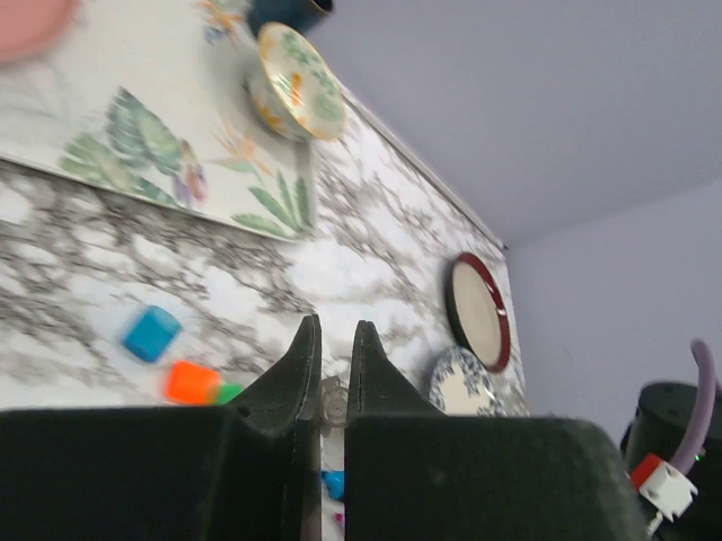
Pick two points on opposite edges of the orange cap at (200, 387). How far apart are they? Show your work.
Real span ~ 3.4 cm
Opposite edges: (170, 378), (217, 393)
Apparent span = sqrt((217 - 170)**2 + (393 - 378)**2) = 49 px
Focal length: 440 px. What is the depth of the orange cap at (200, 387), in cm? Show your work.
Distance = focal length * real span / apparent span = 440 * 3.4 / 49 = 30.5 cm
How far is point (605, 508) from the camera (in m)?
0.030
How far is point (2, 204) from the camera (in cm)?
25.4
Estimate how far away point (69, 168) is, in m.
0.284
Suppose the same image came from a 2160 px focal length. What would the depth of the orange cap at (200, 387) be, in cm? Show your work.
Distance = focal length * real span / apparent span = 2160 * 3.4 / 49 = 149.9 cm
